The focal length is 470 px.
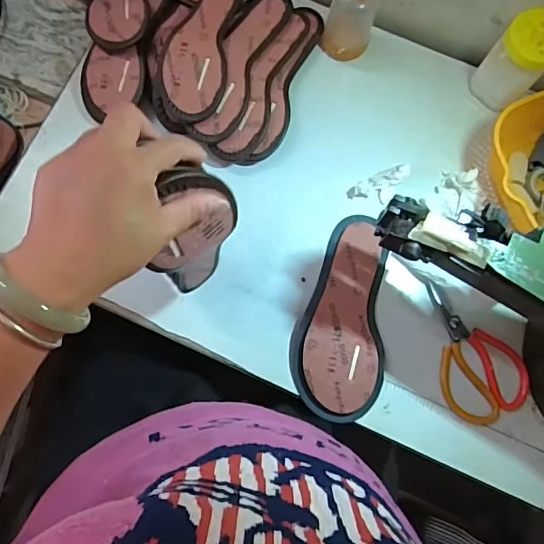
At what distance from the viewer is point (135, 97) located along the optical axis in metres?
0.620

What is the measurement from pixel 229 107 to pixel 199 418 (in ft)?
1.304

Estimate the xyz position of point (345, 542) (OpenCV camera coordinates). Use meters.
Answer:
(0.039, 0.143, 0.245)

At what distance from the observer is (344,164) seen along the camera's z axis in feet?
2.137

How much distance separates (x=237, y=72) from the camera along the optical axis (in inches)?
23.76

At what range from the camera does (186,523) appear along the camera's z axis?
0.636ft

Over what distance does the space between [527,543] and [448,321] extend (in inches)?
35.69

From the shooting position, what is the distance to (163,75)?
60.2cm

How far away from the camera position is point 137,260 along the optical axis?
301 millimetres

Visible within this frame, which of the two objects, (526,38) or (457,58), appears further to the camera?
(457,58)

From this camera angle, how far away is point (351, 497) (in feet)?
0.974

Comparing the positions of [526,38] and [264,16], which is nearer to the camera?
[526,38]

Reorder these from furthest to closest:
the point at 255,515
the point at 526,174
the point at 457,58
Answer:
the point at 457,58 > the point at 526,174 > the point at 255,515

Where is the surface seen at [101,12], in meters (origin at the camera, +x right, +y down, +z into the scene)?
(-0.233, -0.355, 0.641)

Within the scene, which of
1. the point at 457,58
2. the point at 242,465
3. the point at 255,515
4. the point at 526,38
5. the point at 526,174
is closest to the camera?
the point at 255,515

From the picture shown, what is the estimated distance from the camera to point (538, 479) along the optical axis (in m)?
0.565

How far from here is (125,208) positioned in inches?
11.26

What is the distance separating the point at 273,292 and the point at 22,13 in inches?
22.47

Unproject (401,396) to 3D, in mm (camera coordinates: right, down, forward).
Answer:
(162, 155, 580)

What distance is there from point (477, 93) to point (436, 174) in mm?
137

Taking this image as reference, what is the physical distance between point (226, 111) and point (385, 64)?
0.267 metres

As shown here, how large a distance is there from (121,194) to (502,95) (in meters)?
0.565

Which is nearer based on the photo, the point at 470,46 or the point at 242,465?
the point at 242,465
